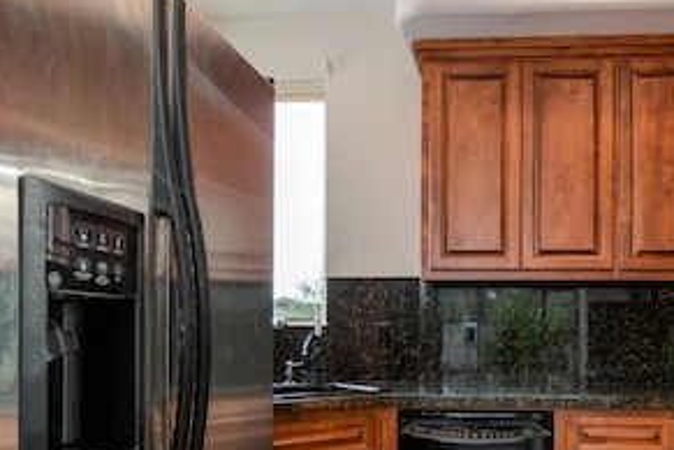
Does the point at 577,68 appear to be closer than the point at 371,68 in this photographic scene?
Yes

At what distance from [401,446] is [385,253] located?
3.43 ft

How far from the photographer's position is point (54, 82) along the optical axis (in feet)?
3.12

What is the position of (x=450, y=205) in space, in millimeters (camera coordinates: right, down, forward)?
(496, -80, 2921)

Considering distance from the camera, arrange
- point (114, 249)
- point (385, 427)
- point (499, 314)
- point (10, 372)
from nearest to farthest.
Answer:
point (10, 372) → point (114, 249) → point (385, 427) → point (499, 314)

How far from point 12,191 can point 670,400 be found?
224 centimetres

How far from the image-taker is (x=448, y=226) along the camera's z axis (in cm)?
291

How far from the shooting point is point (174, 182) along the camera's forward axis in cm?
124

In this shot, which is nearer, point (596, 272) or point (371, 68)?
point (596, 272)

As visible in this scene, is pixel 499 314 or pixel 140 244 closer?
pixel 140 244

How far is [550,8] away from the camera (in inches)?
103

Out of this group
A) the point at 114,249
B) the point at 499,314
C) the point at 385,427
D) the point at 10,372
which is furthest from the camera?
the point at 499,314

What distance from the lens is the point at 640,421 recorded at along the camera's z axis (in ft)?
7.53

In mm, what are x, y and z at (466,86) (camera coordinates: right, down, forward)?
(568, -579, 2962)

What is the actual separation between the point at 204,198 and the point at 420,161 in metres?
2.00

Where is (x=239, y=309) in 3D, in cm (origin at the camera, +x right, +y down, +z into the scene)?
(-19, 18, 148)

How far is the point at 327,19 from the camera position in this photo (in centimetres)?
351

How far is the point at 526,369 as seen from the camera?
3.00 meters

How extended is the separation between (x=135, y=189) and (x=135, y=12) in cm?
27

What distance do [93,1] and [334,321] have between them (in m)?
2.37

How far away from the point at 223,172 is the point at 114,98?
1.21ft

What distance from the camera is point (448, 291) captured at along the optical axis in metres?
3.16

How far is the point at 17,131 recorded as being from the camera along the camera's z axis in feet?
2.86
